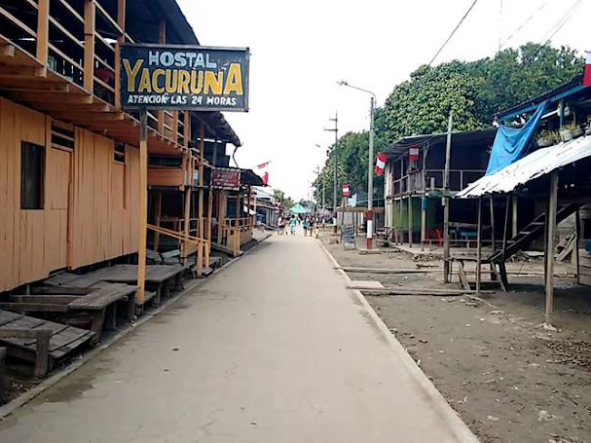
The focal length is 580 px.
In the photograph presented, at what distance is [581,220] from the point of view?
16.1 meters

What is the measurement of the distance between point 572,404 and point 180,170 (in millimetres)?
12578

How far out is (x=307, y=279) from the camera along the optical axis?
16.5 meters

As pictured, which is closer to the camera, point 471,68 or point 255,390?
point 255,390

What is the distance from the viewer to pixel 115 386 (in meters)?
5.94

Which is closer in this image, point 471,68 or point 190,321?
point 190,321

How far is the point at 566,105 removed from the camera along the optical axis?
1413cm

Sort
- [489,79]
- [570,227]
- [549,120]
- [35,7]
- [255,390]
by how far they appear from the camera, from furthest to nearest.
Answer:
[489,79]
[570,227]
[549,120]
[35,7]
[255,390]

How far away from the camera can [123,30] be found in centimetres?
1107

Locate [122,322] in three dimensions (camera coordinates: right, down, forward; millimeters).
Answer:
(-2730, 1599, 9263)

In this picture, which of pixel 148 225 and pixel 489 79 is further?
pixel 489 79

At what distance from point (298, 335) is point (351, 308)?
3.02 meters

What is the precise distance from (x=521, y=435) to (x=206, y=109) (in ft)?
22.5

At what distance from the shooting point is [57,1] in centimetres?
877

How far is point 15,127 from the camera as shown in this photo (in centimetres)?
808

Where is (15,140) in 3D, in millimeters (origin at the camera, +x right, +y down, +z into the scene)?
(-3826, -1105, 8093)

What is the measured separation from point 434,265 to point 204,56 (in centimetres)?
1465

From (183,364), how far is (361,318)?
4.35m

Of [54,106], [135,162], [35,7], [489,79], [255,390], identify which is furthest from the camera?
[489,79]

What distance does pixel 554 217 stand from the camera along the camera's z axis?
1019 centimetres

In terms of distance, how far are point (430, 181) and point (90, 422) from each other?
26429 mm

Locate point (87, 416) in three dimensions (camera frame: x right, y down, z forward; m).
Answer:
(-1.78, 1.67, 5.04)

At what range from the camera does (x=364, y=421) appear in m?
5.13
